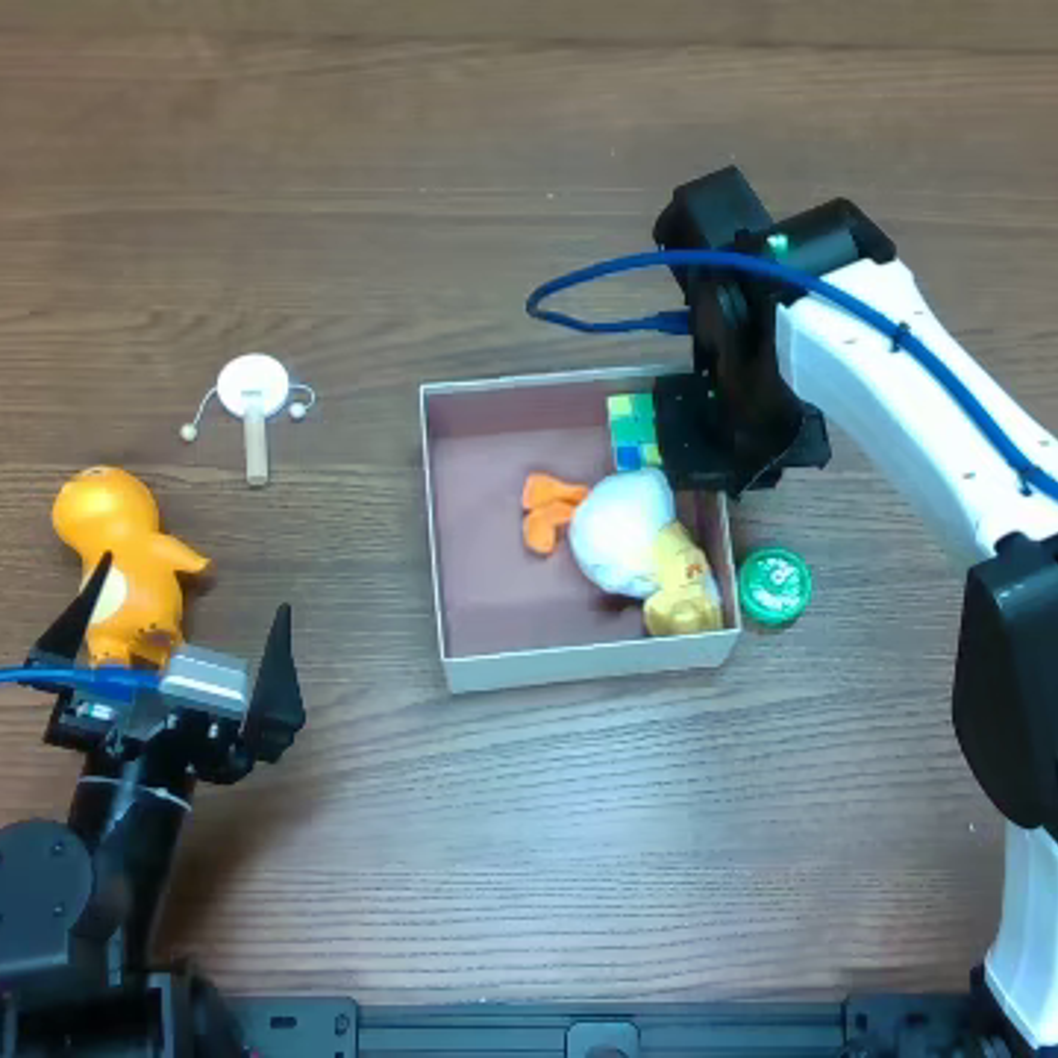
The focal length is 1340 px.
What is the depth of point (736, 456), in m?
0.79
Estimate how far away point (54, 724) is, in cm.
67.0
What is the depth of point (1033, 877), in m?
0.61
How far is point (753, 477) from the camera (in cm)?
81.6
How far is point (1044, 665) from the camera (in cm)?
49.4
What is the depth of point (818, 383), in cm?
61.9
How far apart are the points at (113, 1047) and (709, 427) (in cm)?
44.7
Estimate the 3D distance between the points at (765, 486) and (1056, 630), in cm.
34.2
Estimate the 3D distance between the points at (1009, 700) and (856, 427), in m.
0.15
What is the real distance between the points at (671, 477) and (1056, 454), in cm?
29.5
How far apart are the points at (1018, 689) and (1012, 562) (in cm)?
4.7
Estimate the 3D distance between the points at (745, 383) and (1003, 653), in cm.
26.4
